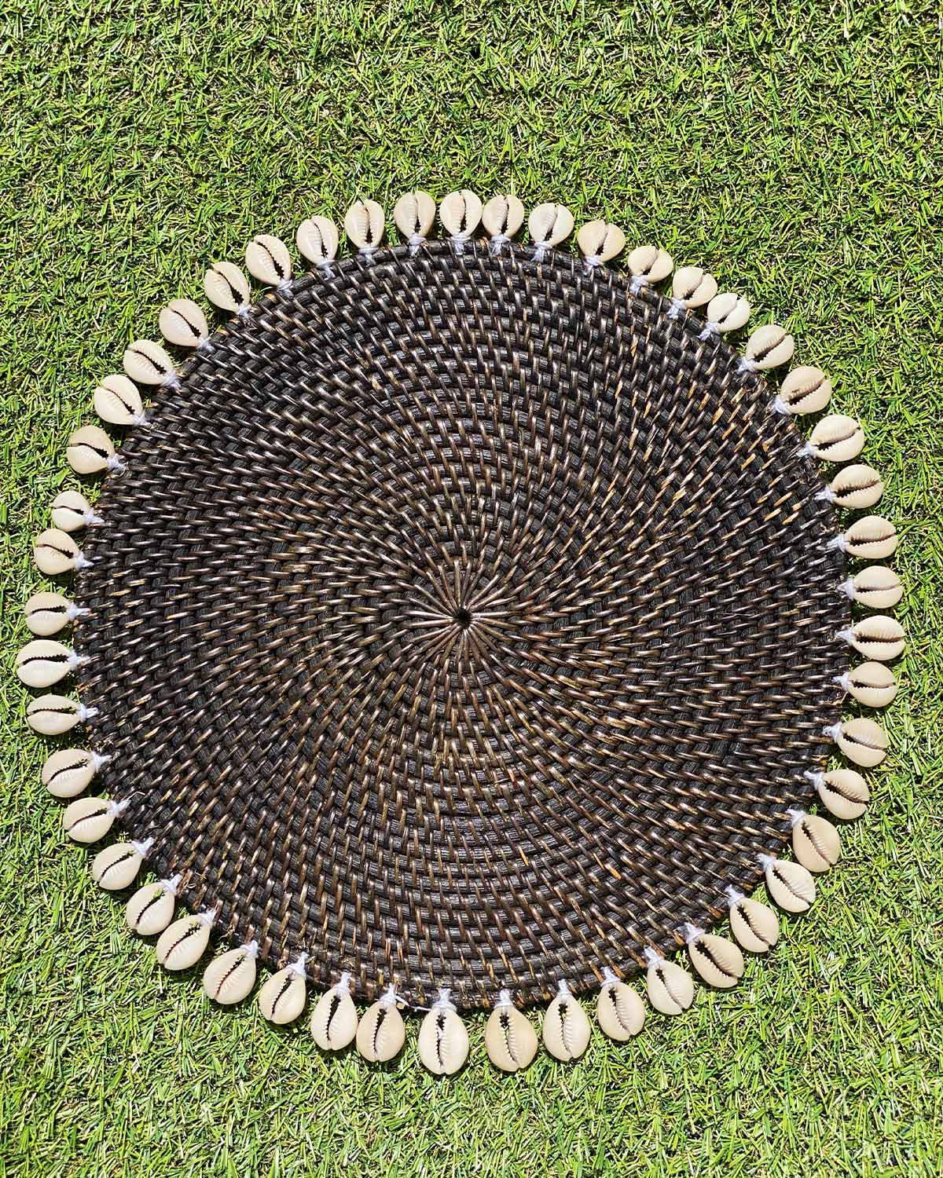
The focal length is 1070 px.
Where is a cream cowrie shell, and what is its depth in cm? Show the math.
Position in the image: (509, 1037)
Edges: (501, 991), (516, 1071)
Size in the image = √((516 − 501)² + (1071 − 991)²) = 81 px
Physical size ≈ 3.1 cm
Distance = focal length × physical size / size in the image = 1070 × 3.1 / 81 = 41.0 cm
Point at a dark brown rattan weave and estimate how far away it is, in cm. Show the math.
Position in the image: (460, 626)
Edges: (94, 744), (831, 508)
Size in the image = √((831 − 94)² + (744 − 508)²) = 774 px
Physical size ≈ 28.7 cm
Distance = focal length × physical size / size in the image = 1070 × 28.7 / 774 = 39.7 cm
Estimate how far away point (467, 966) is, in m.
0.399
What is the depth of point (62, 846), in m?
0.432
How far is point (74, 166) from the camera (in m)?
0.451
